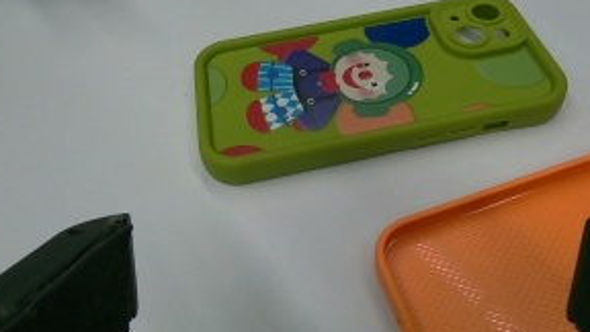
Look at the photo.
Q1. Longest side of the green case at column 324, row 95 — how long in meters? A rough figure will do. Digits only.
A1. 0.15

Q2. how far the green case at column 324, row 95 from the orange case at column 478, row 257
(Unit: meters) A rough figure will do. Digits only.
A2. 0.09

